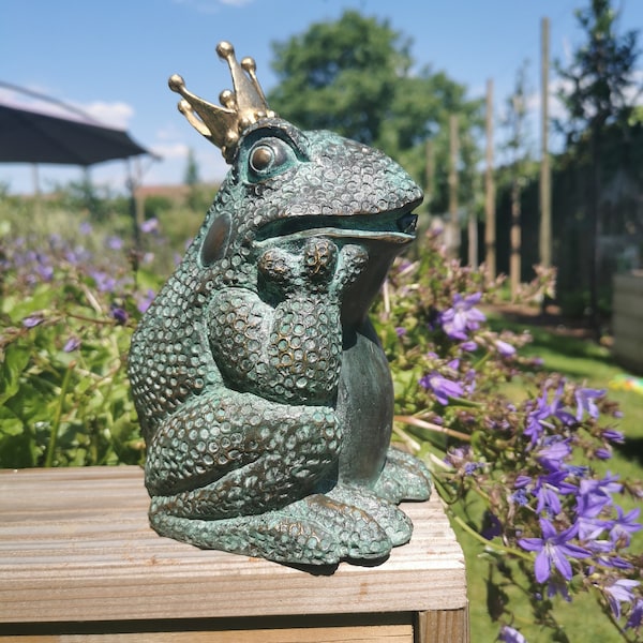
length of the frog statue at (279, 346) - 20.0 cm.
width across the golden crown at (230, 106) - 4.6 cm.
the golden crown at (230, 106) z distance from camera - 41.0 cm.
